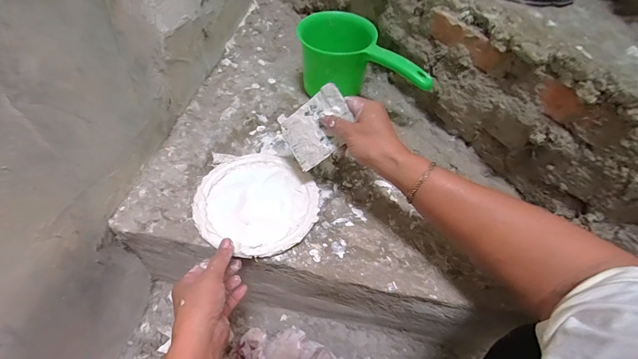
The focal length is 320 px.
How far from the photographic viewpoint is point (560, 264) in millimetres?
290

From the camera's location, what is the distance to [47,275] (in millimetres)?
354

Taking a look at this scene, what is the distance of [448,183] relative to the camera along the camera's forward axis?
1.136 feet

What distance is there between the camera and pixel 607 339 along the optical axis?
0.22 meters

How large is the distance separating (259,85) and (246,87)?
0.03 m

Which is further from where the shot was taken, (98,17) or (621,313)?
(98,17)

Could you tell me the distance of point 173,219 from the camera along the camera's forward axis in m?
0.45

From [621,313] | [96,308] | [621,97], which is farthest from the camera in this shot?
[96,308]

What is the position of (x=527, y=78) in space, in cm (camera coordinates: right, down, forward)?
(26.6, -12.9, 40.8)

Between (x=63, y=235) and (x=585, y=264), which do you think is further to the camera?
(x=63, y=235)

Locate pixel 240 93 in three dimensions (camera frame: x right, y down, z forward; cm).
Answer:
(-15.4, -16.8, 62.5)

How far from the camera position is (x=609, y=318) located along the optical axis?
9.02 inches

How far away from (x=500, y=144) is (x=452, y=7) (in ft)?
0.70

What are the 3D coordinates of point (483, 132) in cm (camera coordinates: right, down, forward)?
(25.1, -7.2, 48.9)

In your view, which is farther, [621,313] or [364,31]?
[364,31]

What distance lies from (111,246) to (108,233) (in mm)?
23

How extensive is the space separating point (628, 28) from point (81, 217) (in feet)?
2.35

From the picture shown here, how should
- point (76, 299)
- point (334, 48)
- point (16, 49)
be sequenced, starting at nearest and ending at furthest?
point (16, 49), point (76, 299), point (334, 48)

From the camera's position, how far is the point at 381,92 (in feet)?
2.08

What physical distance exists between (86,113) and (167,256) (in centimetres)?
23.1

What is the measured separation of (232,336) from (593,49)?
678 mm

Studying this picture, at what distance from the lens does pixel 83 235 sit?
0.40m

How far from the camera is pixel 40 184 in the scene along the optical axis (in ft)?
1.06
